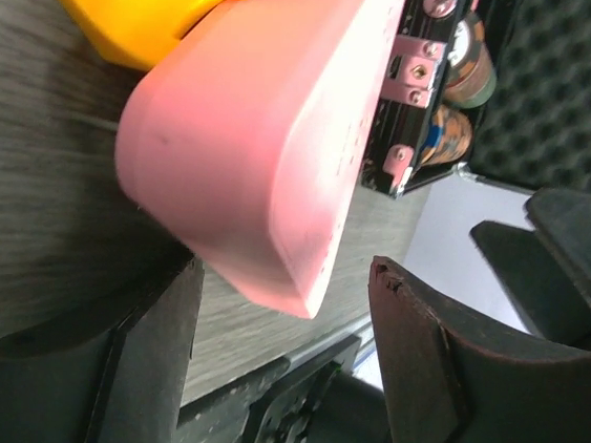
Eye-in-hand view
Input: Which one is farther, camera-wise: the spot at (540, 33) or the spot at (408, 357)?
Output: the spot at (540, 33)
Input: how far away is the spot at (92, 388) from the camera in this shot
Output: approximately 7.3 cm
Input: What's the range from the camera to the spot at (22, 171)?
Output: approximately 9.0 cm
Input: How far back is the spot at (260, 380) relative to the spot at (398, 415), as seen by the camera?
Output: approximately 14.0 cm
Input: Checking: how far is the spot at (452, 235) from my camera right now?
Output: approximately 60.5 cm
